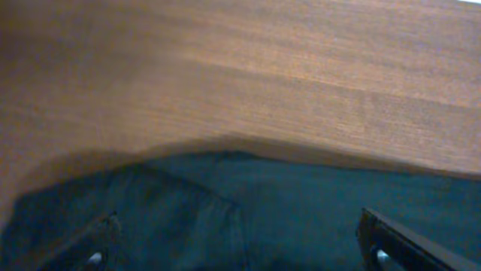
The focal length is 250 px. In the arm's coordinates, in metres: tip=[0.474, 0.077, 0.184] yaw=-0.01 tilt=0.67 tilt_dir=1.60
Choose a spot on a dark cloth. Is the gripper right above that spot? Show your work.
Dark cloth: at (226, 219)
Going straight down, the gripper lands at: (244, 200)
Gap right in the image ≈ -0.019 m
Gap up in the image ≈ -0.021 m
Image right, in the arm's axes = (cos(yaw), sin(yaw)) = (cos(-0.01), sin(-0.01)) = (1.000, -0.010)
Image up, in the arm's axes = (-sin(yaw), cos(yaw)) = (0.010, 1.000)
Move = gap right × image right + gap up × image up = -0.019 × (1.000, -0.010) + (-0.021) × (0.010, 1.000) = (-0.019, -0.021) m
New position = tip + move = (0.474, 0.077) + (-0.019, -0.021) = (0.455, 0.056) m
Length of the move = √((-0.019)² + (-0.021)²) = 0.028 m
Lined up (within 0.02 m)? 0.028 ≥ 0.02, so no
